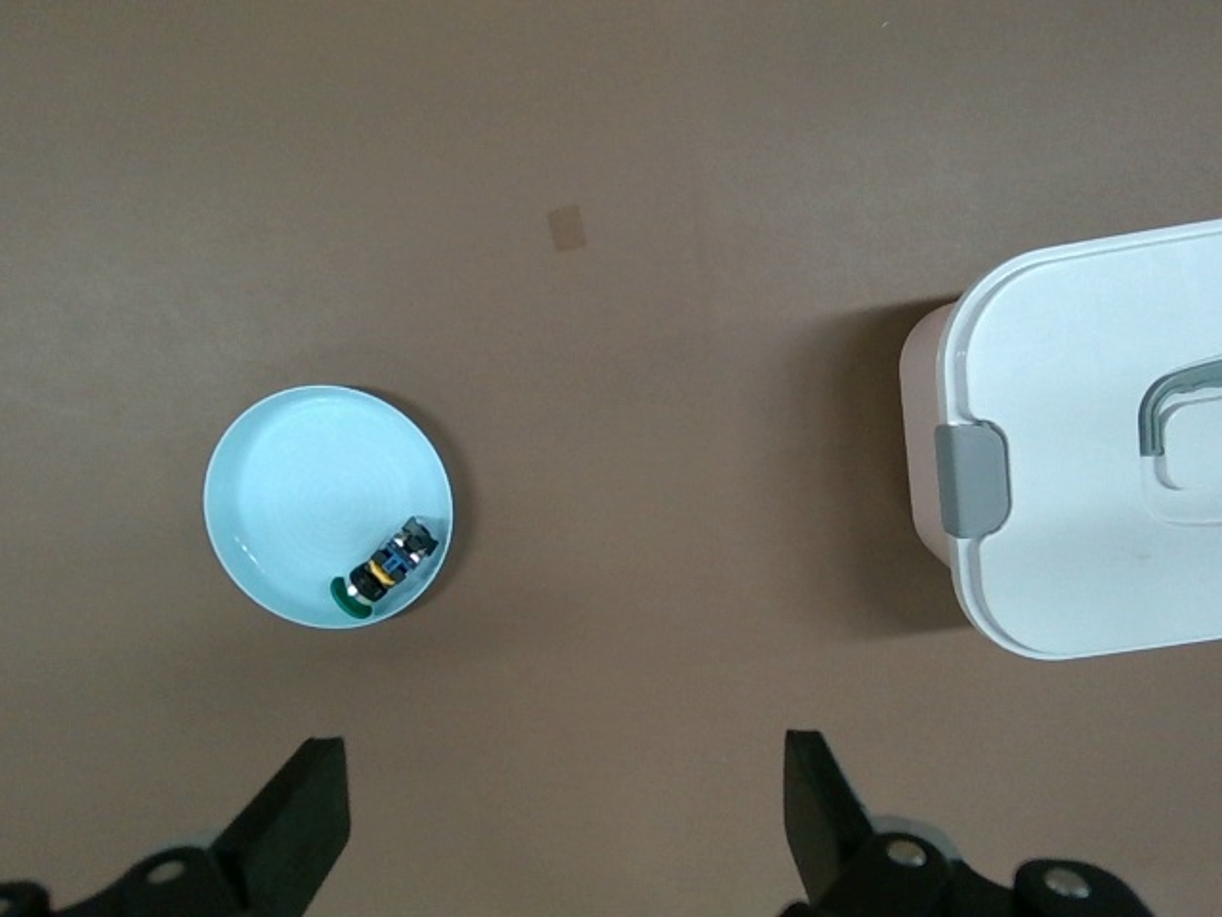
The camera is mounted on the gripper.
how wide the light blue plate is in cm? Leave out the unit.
18.4
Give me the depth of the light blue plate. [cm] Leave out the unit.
56.1
